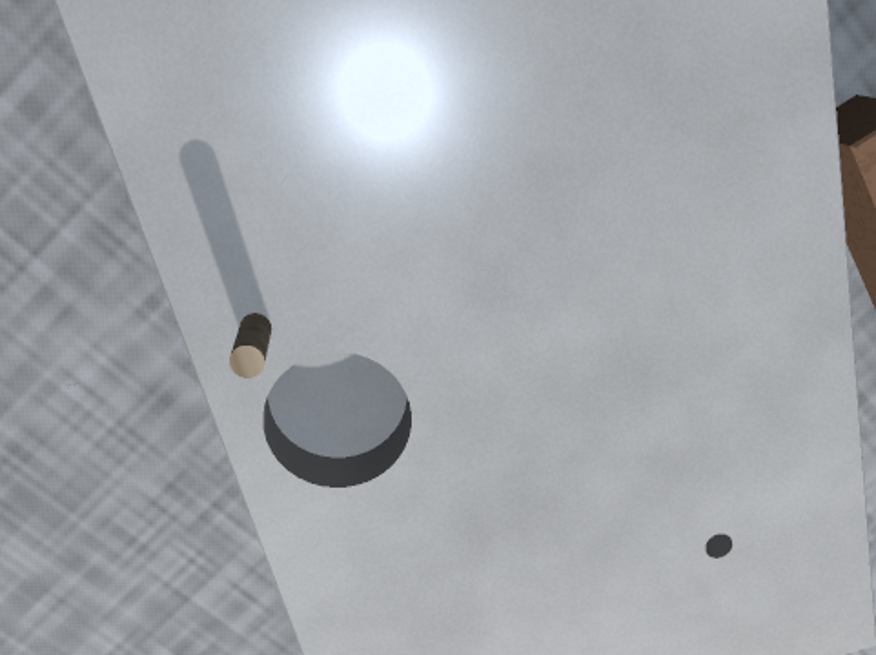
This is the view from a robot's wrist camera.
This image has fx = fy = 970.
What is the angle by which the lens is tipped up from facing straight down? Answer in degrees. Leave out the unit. 18
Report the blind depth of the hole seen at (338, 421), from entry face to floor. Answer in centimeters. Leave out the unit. 1.7
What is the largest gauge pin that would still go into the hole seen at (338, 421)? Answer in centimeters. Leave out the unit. 3.5
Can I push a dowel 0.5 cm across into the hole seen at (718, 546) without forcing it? Yes.
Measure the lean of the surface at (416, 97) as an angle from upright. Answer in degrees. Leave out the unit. 90
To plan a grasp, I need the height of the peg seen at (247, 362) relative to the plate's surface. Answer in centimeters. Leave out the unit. 2.3
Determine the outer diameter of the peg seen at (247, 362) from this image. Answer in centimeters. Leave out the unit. 0.7
